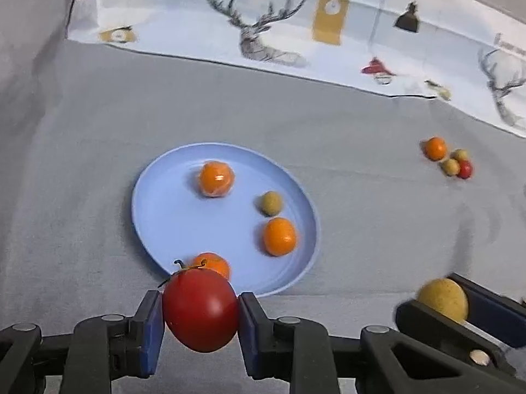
Sweeping your eyes right to left across the picture, which one do you see second, the orange at pixel (279, 235) or the small yellow fruit at pixel (442, 295)?
[A] the small yellow fruit [B] the orange
=> B
Sweeping your gaze from the left side of the picture, which of the small yellow fruit at pixel (442, 295) or the orange at pixel (279, 235) would you notice later?
[A] the orange [B] the small yellow fruit
=> B
